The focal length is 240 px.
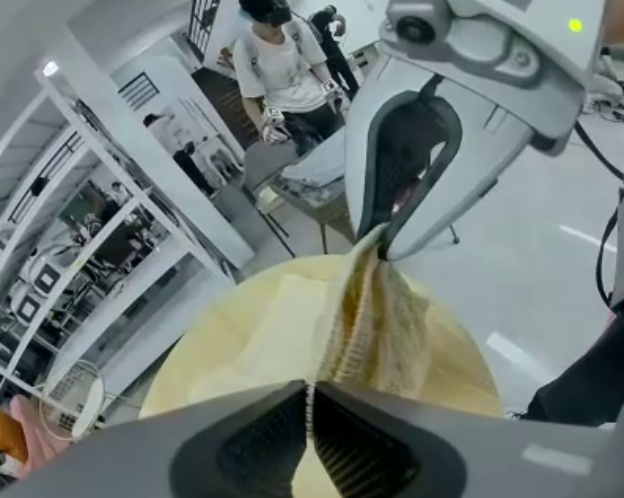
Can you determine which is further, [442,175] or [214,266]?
[214,266]

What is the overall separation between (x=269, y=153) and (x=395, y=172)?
1.82m

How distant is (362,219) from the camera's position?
0.485ft

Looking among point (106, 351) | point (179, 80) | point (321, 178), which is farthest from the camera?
point (179, 80)

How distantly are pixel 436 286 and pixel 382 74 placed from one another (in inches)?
46.94

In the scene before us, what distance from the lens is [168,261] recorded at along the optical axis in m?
1.42

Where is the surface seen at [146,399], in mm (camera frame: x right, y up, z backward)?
(-362, -327, -393)

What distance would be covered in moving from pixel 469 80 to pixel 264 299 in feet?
1.39

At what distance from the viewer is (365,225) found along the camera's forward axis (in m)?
0.15

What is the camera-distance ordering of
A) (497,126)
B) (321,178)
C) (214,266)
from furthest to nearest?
(214,266) → (321,178) → (497,126)

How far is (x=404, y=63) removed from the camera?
0.361 feet

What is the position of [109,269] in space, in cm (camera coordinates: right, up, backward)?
(-189.5, -16.5, -179.2)

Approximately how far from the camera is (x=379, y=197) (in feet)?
0.49

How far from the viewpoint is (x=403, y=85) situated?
0.11 metres

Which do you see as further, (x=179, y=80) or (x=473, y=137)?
(x=179, y=80)

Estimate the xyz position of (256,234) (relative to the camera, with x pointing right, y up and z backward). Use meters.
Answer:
(-0.579, 0.153, -2.453)

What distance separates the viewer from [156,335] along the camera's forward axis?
5.810 ft

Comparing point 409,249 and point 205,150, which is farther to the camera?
point 205,150

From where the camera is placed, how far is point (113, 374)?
1.68 metres

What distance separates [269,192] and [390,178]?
5.198ft

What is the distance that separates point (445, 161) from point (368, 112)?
53mm

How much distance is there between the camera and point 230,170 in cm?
414.9

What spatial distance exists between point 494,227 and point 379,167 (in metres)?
1.41
